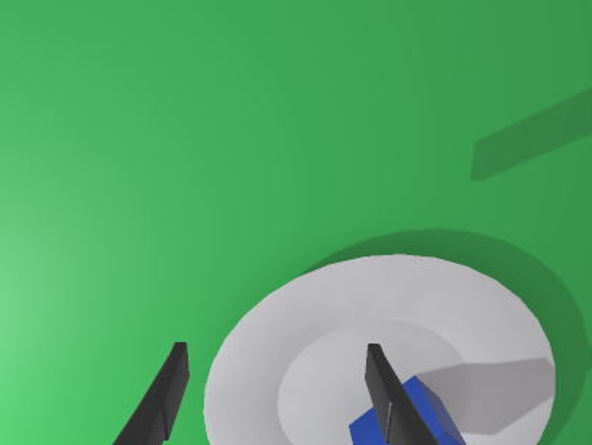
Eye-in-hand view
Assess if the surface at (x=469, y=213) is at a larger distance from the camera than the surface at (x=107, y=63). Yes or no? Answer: Yes
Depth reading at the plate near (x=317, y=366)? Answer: About 26.7 cm
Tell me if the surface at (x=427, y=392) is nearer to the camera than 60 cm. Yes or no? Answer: Yes
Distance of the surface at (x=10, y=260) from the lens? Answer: About 22.9 cm
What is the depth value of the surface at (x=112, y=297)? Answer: About 24.3 cm
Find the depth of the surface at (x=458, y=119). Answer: About 22.1 cm
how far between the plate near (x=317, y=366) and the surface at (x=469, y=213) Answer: About 15.0 cm
